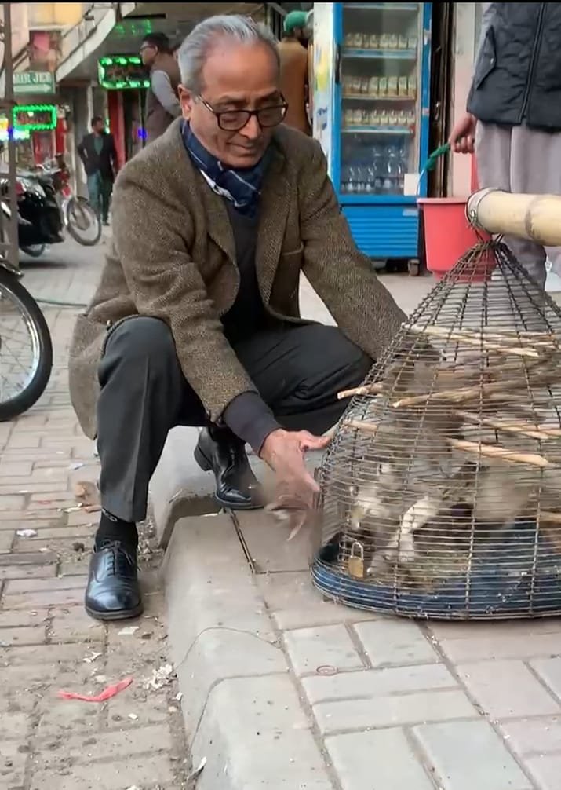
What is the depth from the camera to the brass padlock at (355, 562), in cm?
223.2
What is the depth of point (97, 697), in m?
2.17
